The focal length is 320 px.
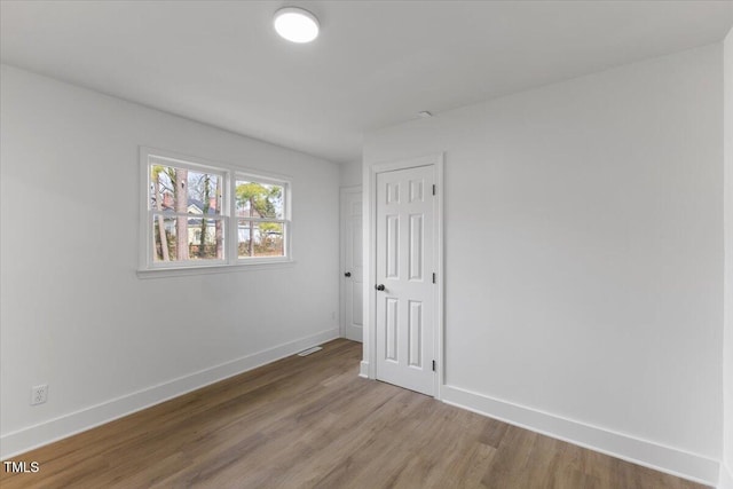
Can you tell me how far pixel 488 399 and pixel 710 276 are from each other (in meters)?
1.71

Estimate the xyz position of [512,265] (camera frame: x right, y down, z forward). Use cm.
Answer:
(119, 17, 260)

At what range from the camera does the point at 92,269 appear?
2.53 meters

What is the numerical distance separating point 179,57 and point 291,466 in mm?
2764

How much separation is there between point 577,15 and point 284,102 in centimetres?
210

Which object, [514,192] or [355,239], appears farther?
[355,239]

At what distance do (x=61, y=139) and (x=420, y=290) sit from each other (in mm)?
3150

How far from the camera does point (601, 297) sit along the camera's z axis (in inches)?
88.2

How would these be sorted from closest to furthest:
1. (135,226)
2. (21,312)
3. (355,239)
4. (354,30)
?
(354,30)
(21,312)
(135,226)
(355,239)

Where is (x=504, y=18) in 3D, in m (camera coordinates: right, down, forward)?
(0.74, -1.21, 1.71)

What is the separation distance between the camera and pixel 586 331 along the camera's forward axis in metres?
2.29

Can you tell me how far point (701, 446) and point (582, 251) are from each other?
4.34 ft

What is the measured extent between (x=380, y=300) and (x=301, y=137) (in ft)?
6.73

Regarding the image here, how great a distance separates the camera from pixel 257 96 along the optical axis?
104 inches

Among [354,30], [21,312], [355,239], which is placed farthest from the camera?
[355,239]

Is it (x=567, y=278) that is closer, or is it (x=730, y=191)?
(x=730, y=191)

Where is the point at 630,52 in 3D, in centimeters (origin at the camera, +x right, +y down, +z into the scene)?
(166, -121, 201)

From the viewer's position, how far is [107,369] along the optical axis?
2598mm

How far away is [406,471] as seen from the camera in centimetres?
204

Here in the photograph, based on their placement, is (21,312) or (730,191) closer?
(730,191)

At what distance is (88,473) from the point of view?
2.00 m

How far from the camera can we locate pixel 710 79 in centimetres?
195

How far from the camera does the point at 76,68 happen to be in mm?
2215
